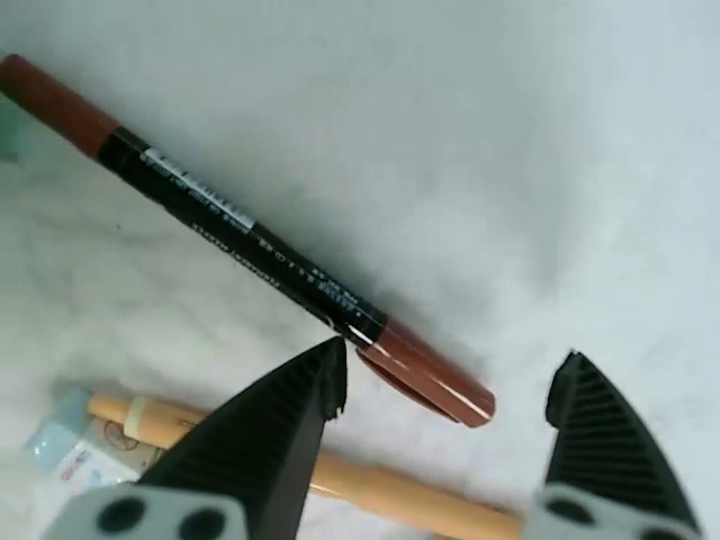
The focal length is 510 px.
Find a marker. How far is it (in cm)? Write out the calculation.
Location: (388, 348)
Endpoints: (232, 257), (258, 223)
Apparent size = √((258 - 232)² + (257 - 223)²) = 43 px
Physical size ≈ 1.2 cm
Depth = focal length · physical size / apparent size = 510 · 1.2 / 43 = 14.2 cm
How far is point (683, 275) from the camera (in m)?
0.165
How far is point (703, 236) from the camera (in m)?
0.161
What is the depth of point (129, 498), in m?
0.074
